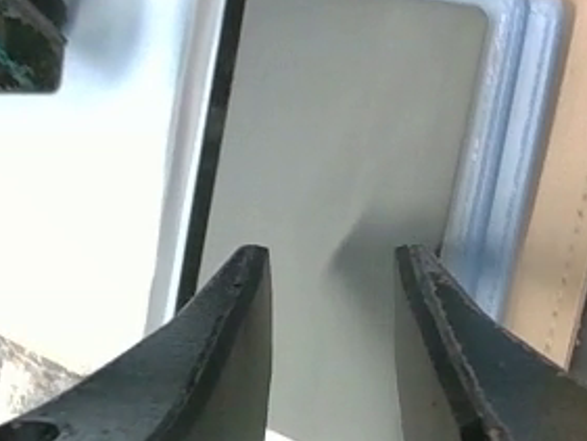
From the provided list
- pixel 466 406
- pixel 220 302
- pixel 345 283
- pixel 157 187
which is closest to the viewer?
pixel 466 406

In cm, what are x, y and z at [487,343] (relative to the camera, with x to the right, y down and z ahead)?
(2.1, 1.3, 9.8)

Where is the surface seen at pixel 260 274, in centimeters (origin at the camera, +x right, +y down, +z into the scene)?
(-0.5, 0.8, 13.0)

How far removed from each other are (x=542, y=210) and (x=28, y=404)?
0.457 feet

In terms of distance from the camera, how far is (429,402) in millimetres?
99

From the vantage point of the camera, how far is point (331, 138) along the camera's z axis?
16.4cm

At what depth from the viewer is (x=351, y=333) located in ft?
0.54

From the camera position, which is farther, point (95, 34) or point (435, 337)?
point (95, 34)

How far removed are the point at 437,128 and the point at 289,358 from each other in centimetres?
5.3

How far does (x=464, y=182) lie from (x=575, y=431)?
8.1cm

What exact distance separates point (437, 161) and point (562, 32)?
30mm

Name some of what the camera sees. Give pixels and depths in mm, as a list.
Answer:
- grey-teal credit card (345, 118): 162 mm

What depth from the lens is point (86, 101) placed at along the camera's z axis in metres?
0.20

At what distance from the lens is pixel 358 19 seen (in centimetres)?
15.9

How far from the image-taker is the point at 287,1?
6.55 inches

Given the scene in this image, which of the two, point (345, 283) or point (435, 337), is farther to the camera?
point (345, 283)

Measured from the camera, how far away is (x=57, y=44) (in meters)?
0.18

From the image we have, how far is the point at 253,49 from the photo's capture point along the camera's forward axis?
171 millimetres
